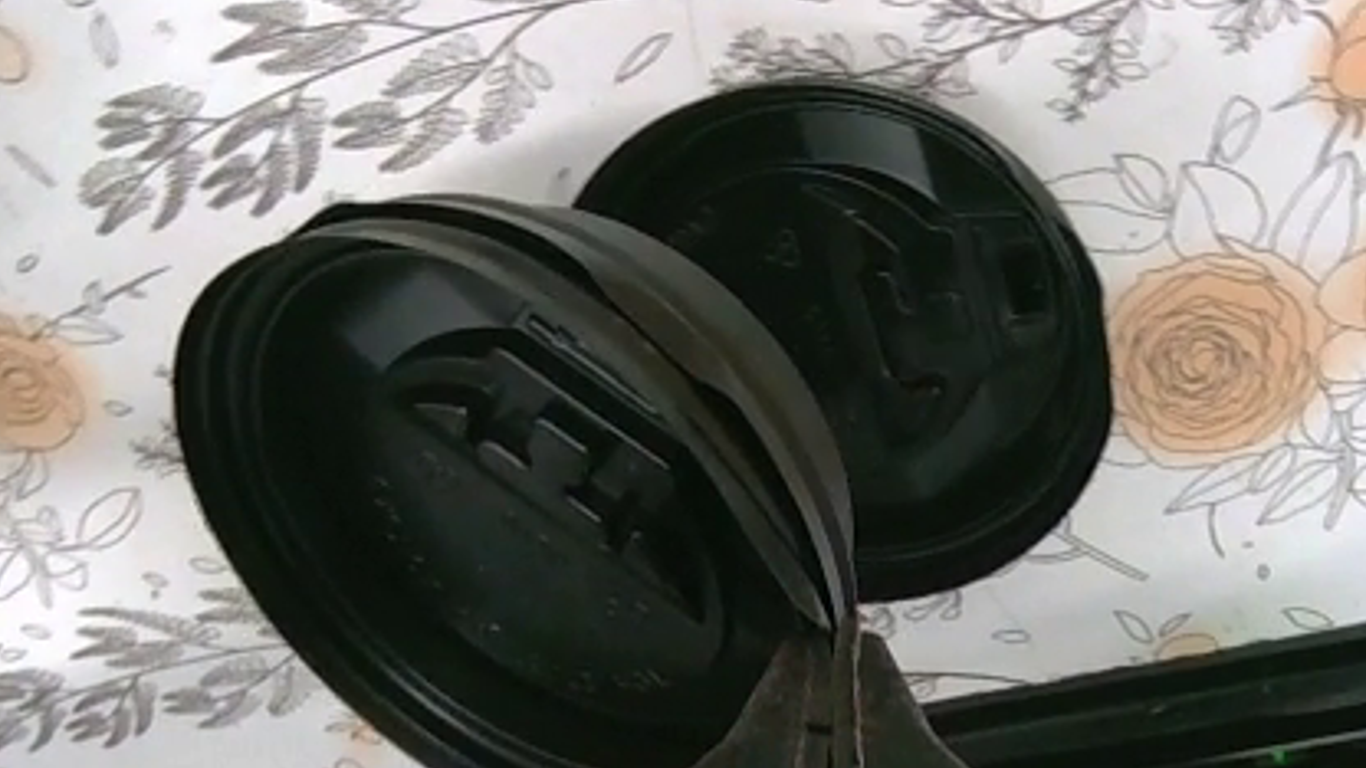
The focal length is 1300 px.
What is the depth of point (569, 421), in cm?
15.5
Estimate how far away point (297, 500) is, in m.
0.172
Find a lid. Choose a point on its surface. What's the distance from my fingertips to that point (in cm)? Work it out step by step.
Where the fingertips would meet: pixel (836, 663), depth ≈ 14.9 cm
Lid: pixel (930, 293), depth ≈ 21.0 cm
Forward = object depth − fingertip depth = 21.0 − 14.9 = 6.1 cm
Right of the fingertips ≈ 1.5 cm
Down from the fingertips ≈ -5.2 cm
Straight-line distance = √(forward² + right² + down²) = √(6.1² + 1.5² + (-5.2)²) = 8.2 cm
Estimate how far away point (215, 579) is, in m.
0.263
